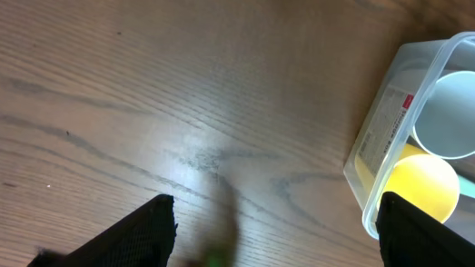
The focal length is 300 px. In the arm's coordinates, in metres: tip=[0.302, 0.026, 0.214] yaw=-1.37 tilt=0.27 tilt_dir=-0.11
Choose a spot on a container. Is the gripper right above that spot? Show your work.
Container: at (472, 52)
Going straight down, the gripper lands at: (252, 92)
Gap right in the image: about 0.180 m
Gap up in the image: about 0.047 m
Image right, in the arm's axes = (cos(yaw), sin(yaw)) = (cos(-1.37), sin(-1.37)) = (0.199, -0.980)
Image up, in the arm's axes = (-sin(yaw), cos(yaw)) = (0.980, 0.199)
Move = gap right * image right + gap up * image up = 0.180 * (0.199, -0.980) + 0.047 * (0.980, 0.199) = (0.082, -0.167) m
Goal = tip + move = (0.302, 0.026) + (0.082, -0.167) = (0.384, -0.141) m
Distance to move = sqrt(0.082^2 + (-0.167)^2) = 0.186 m
Lined up (within 0.02 m)? 0.186 >= 0.02, so no
